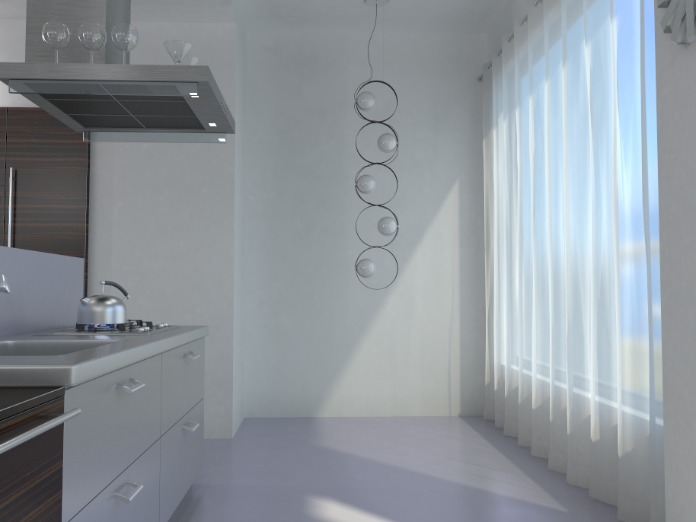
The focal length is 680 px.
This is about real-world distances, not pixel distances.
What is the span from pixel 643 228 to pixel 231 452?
3.04m

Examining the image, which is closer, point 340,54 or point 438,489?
point 438,489

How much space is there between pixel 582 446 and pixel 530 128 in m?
2.12

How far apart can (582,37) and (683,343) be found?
6.71ft

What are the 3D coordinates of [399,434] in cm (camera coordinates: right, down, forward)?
(40, 135, 525)

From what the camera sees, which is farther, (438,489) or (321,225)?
(321,225)

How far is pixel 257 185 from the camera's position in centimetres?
608

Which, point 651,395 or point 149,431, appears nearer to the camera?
point 149,431

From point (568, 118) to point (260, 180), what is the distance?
2998 mm

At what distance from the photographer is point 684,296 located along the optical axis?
2.60 meters

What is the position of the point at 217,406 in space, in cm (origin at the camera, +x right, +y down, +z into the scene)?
(-99, 110, 512)

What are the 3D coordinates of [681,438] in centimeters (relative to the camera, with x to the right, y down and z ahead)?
(129, 69, 262)

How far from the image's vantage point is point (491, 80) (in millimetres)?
5843

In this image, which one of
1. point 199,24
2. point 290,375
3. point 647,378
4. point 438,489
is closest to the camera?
point 647,378

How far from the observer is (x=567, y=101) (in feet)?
12.9

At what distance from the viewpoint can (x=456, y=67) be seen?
621cm

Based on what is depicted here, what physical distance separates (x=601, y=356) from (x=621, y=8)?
5.70 feet

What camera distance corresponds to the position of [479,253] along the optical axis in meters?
6.14

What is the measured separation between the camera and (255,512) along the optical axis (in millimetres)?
3388

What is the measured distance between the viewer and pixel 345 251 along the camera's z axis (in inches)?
240

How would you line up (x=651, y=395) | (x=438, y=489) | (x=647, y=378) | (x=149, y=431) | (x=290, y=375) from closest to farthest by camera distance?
(x=149, y=431) → (x=651, y=395) → (x=647, y=378) → (x=438, y=489) → (x=290, y=375)

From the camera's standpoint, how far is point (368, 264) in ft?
17.6

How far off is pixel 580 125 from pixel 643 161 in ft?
2.90
